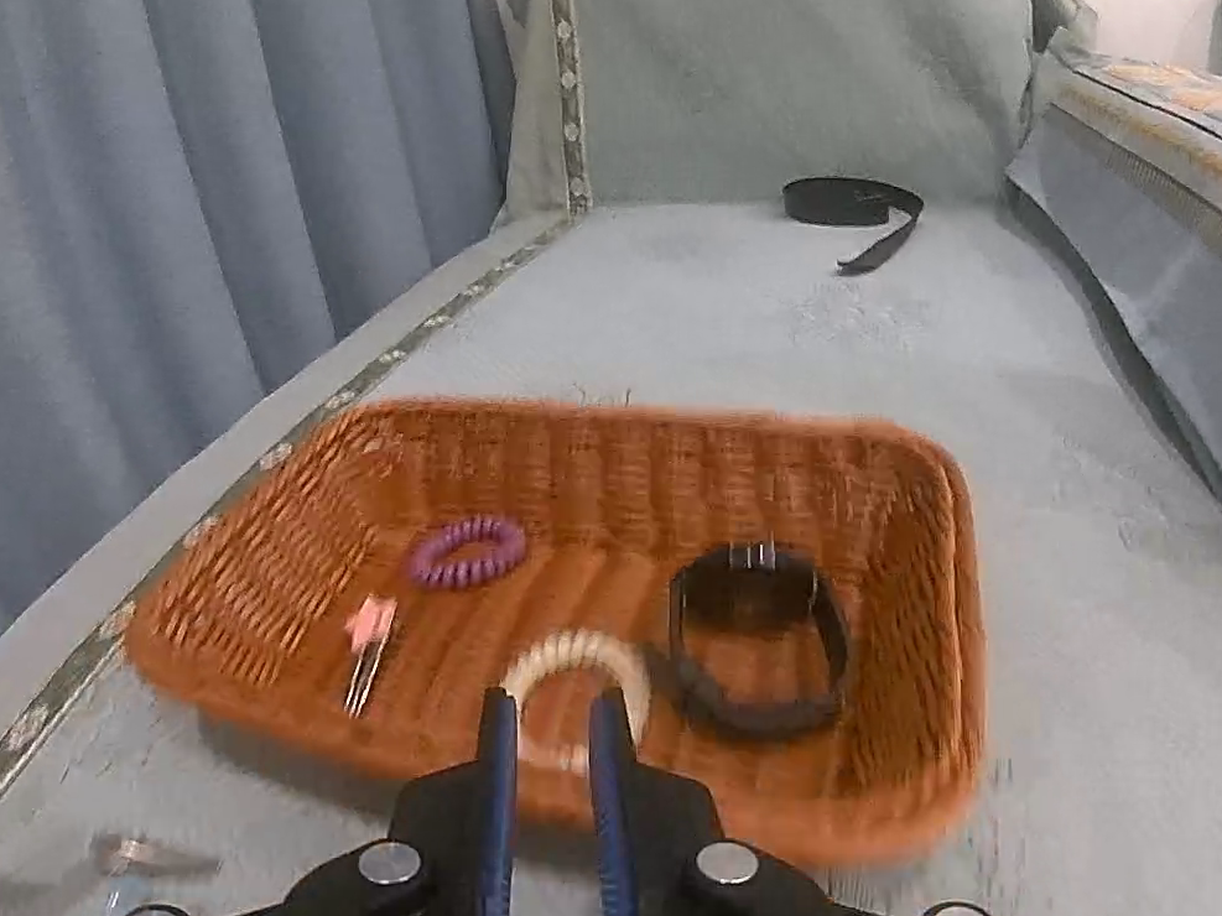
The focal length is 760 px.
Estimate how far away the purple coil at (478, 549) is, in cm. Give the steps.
True size ~ 5.4 cm
Edge pixels: (408, 573), (524, 534)
Apparent size = sqrt((524 - 408)**2 + (573 - 534)**2) = 122 px
Depth = focal length * true size / apparent size = 760 * 5.4 / 122 = 33.6 cm
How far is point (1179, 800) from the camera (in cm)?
19.3
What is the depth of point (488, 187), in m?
1.093
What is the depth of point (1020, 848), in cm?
19.8
